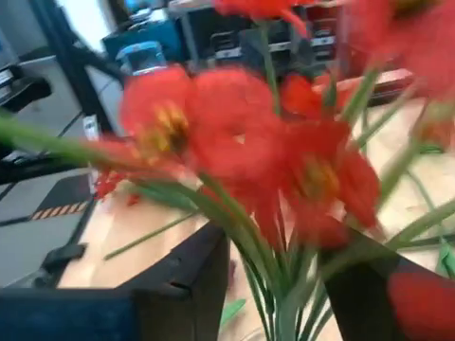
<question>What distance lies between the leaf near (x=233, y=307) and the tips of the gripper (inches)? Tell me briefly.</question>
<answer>The gap is 9.7 inches.</answer>
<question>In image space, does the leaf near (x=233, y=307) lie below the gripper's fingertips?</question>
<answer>Yes.</answer>
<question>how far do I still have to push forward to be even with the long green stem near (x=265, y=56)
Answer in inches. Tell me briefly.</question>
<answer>13.8 inches in the pointing direction.</answer>
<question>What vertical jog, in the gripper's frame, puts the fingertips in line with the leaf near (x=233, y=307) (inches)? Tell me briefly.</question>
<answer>Move 7.5 inches down.</answer>
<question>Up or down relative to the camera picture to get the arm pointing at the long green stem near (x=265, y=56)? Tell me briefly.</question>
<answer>Up, in its own frame.</answer>
